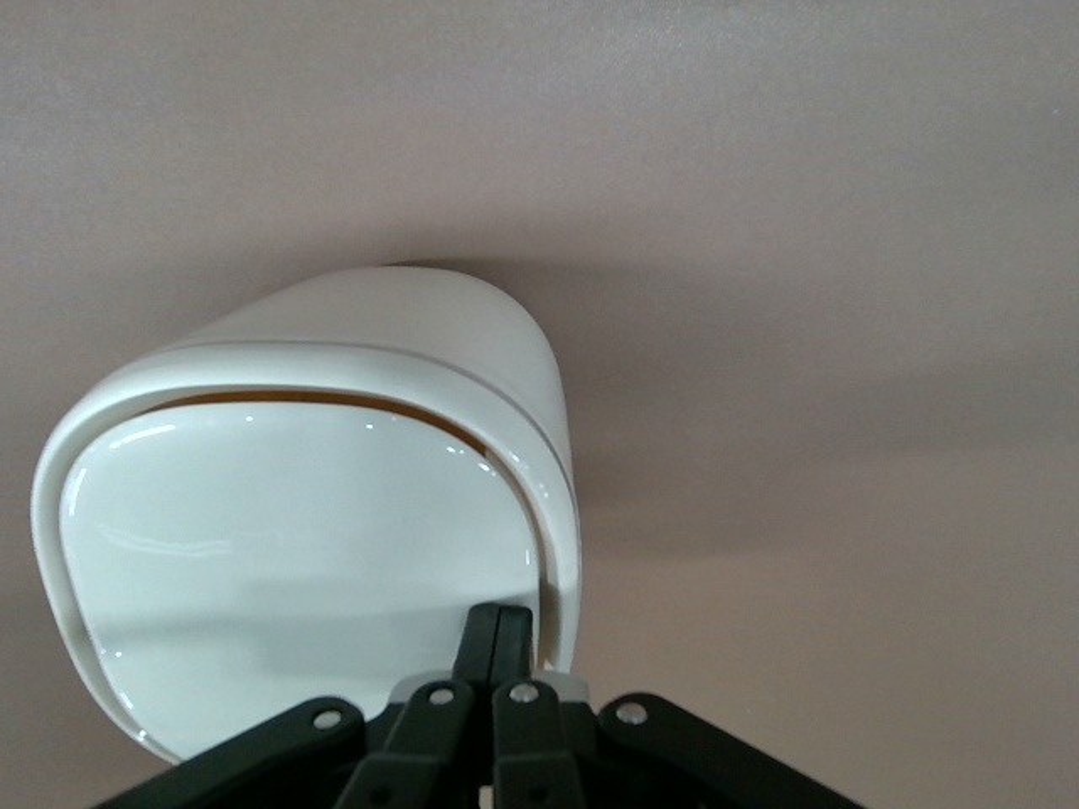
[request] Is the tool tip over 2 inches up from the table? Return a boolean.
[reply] True
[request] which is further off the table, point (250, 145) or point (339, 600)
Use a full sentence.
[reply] The one that's higher is point (339, 600).
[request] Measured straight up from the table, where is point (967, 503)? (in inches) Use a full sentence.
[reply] Point (967, 503) is 0.0 inches above the table.
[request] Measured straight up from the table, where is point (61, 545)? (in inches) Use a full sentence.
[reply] Relative to the table, the height of point (61, 545) is 5.2 inches.
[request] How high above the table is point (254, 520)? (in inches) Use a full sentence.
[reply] Point (254, 520) is 5.5 inches above the table.
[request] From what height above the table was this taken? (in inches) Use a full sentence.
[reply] The camera is 10.0 inches above the table.
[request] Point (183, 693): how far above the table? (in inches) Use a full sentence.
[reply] Measured up from the table, point (183, 693) is at 5.4 inches.
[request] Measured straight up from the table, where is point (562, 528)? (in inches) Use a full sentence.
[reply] Relative to the table, the height of point (562, 528) is 5.2 inches.
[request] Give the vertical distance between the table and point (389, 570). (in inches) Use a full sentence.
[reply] Measured up from the table, point (389, 570) is at 5.5 inches.
